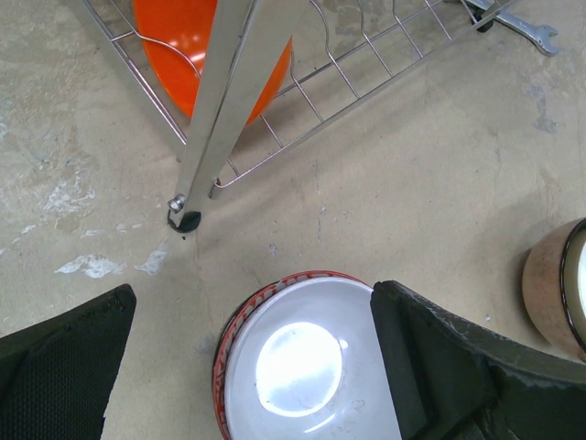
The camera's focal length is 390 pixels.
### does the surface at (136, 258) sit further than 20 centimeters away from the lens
yes

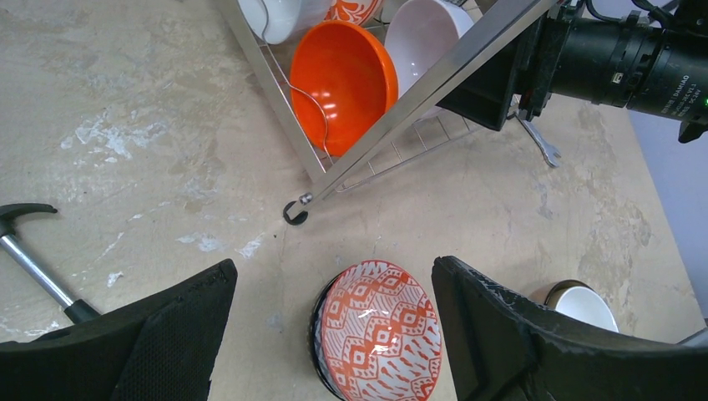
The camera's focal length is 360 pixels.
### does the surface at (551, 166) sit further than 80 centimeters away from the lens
no

